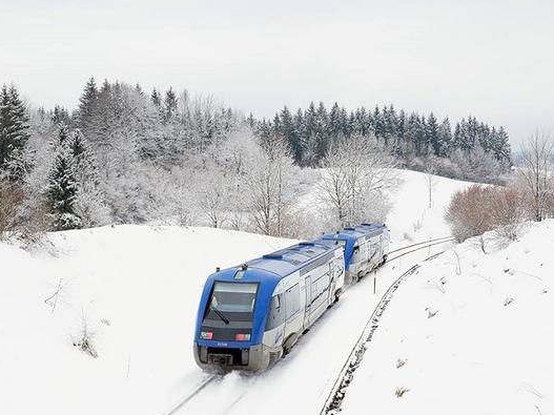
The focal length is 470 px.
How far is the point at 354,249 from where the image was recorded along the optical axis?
25.4 meters

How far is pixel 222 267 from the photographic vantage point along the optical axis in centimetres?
2289

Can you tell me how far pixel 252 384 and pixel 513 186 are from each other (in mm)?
39348

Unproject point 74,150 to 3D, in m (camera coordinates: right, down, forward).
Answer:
(-18.94, -5.30, 41.92)

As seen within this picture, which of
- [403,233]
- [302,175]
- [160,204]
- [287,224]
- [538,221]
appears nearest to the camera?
[538,221]

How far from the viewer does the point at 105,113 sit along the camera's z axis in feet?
216

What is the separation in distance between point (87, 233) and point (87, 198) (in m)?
22.8

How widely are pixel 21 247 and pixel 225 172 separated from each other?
155 feet

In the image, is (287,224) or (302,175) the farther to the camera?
(302,175)

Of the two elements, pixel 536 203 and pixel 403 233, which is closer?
pixel 536 203

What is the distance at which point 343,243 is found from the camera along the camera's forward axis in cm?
2513

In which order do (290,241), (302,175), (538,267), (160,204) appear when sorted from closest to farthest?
(538,267) < (290,241) < (160,204) < (302,175)

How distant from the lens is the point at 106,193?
161 ft

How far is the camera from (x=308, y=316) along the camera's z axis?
1584cm

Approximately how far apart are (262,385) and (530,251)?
876 centimetres

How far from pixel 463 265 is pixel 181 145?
6160 cm

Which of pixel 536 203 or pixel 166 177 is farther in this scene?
pixel 166 177

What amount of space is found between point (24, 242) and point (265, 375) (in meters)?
9.22

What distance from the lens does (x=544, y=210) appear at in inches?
1199

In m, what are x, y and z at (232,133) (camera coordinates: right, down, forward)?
(-7.64, -12.57, 79.38)

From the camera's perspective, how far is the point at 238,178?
50776 mm

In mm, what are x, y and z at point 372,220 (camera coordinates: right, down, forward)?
(10234, 1379, 51765)

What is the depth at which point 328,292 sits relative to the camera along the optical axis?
1914 cm
